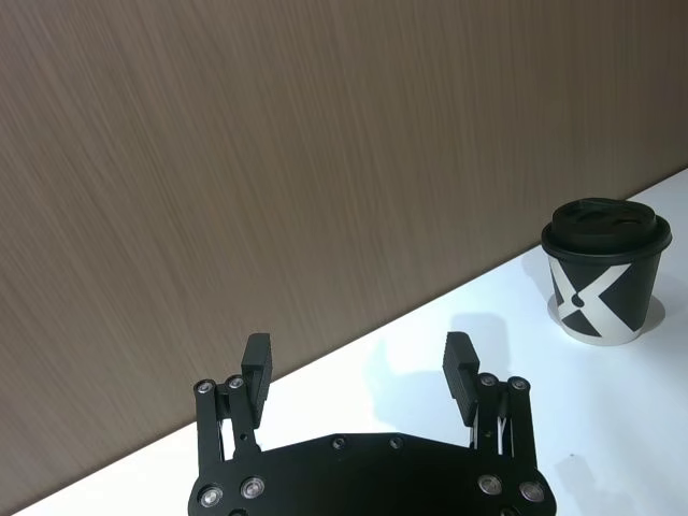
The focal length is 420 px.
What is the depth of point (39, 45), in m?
0.28
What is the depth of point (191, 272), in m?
0.37
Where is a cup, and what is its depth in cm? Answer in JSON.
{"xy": [605, 244], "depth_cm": 31.3}
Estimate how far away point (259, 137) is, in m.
0.36
